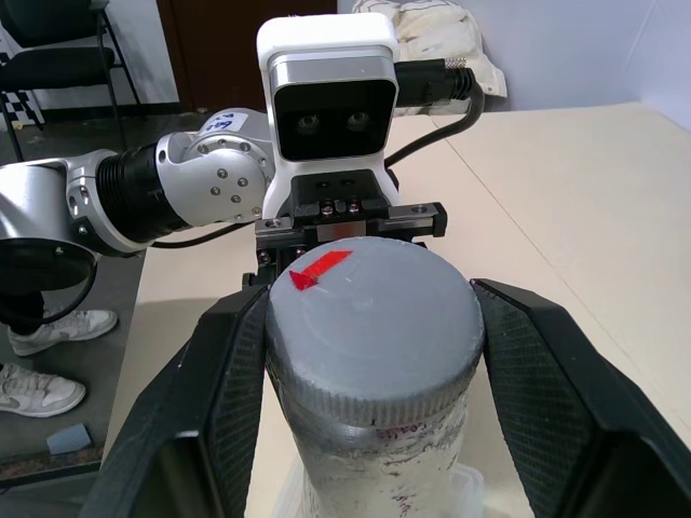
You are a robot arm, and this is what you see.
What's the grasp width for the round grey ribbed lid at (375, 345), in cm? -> I'd put it at 4.5 centimeters.
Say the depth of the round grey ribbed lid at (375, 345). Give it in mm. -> Roughly 85 millimeters.
